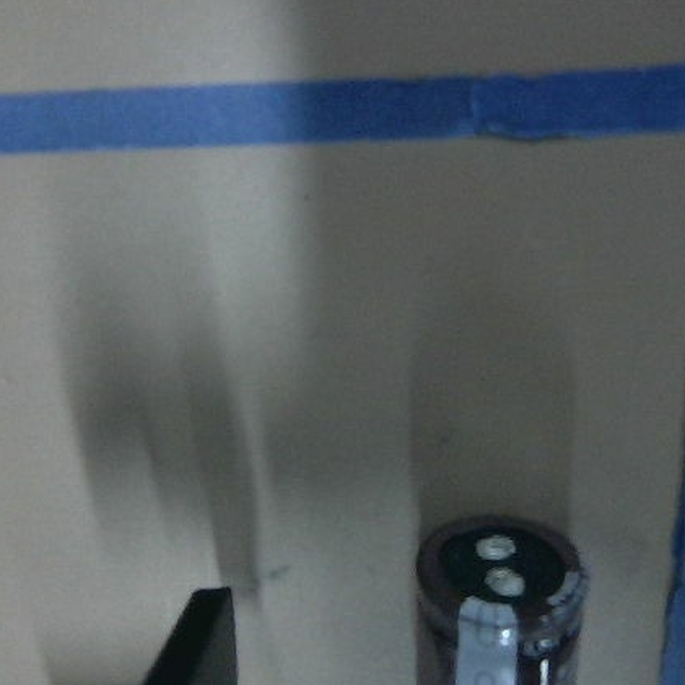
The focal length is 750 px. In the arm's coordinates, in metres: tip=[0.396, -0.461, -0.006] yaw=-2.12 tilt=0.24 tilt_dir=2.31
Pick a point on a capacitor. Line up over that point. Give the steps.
Capacitor: pixel (501, 623)
Where the gripper would land: (458, 601)
Gap right in the picture: about 0.006 m
Gap up in the picture: about 0.024 m (measured in the arm's xy plane; from this camera angle, the point appears below the landing spot)
Picture right, in the arm's axes = (cos(yaw), sin(yaw)) = (cos(-2.12), sin(-2.12)) = (-0.522, -0.853)
Picture up, in the arm's axes = (-sin(yaw), cos(yaw)) = (0.853, -0.522)
Move = gap right * picture right + gap up * picture up = 0.006 * (-0.522, -0.853) + 0.024 * (0.853, -0.522) = (0.017, -0.018) m
Target = tip + move = (0.396, -0.461) + (0.017, -0.018) = (0.413, -0.479) m
Distance to move = sqrt(0.017^2 + (-0.018)^2) = 0.025 m
Lined up to begin with (within 0.02 m)? 0.025 >= 0.02, so no
